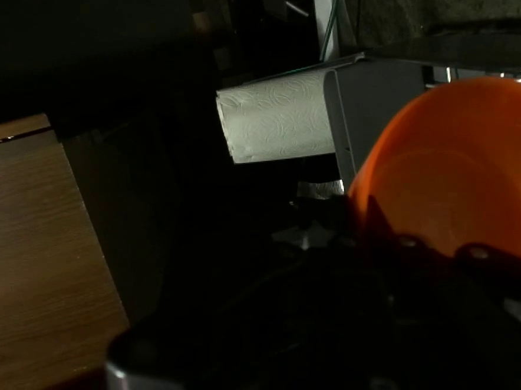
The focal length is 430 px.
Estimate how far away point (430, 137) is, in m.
0.19
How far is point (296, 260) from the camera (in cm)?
11.7
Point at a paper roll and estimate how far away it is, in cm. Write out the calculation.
Position in the image: (272, 109)
Endpoints: (272, 78), (282, 158)
Apparent size = √((282 - 272)² + (158 - 78)²) = 81 px
Actual size ≈ 12.9 cm
Depth = focal length · actual size / apparent size = 430 · 12.9 / 81 = 68.5 cm
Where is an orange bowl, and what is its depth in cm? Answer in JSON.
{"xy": [493, 171], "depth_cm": 18.9}
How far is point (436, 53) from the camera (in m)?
0.33
